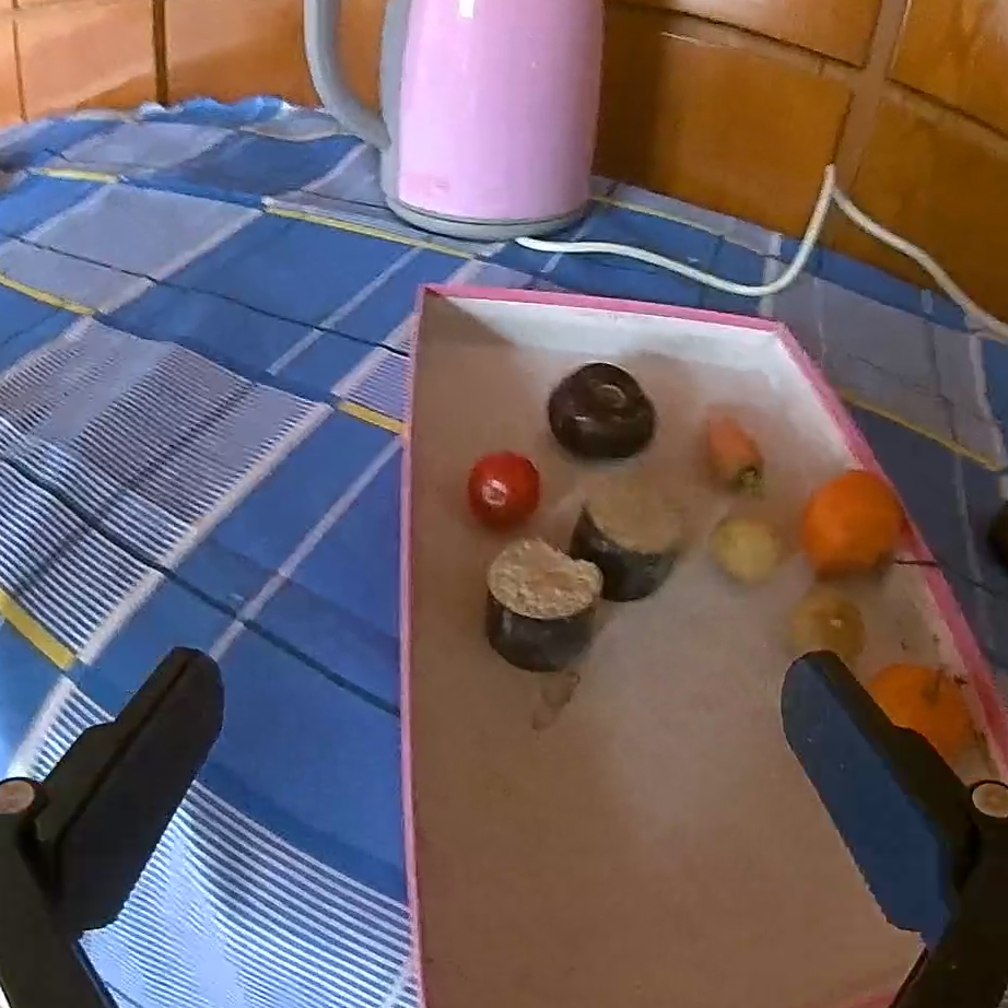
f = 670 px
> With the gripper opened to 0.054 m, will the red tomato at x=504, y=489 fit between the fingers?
yep
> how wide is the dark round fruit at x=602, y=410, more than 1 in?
yep
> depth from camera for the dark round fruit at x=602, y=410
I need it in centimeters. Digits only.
25.5
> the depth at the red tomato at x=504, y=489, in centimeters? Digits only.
21.9
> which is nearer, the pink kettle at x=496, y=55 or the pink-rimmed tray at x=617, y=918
pink-rimmed tray
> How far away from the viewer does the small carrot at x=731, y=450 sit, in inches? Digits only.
10.1
